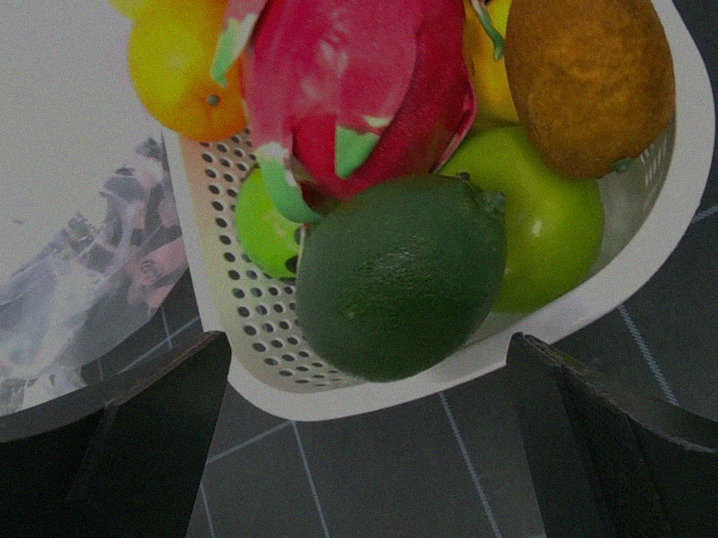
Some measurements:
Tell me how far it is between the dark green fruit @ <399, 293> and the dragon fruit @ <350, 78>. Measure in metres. Approx. 0.07 metres.
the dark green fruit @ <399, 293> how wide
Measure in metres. Approx. 0.07 metres.
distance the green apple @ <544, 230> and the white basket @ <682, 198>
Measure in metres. Approx. 0.05 metres.
